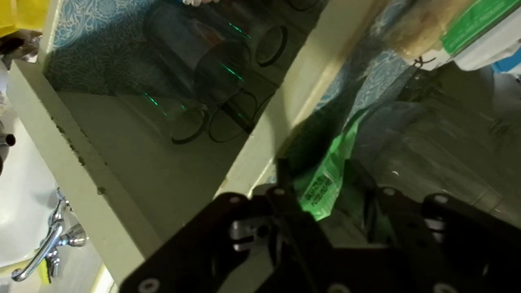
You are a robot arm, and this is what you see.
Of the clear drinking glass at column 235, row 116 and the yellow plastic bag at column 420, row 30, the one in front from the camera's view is the yellow plastic bag.
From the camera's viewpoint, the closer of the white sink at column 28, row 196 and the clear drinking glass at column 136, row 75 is the clear drinking glass.
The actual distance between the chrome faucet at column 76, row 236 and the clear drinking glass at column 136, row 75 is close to 73.8 cm.
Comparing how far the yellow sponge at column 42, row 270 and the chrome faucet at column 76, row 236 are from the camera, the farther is the yellow sponge.
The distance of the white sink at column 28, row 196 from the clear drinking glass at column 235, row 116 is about 85.9 cm.
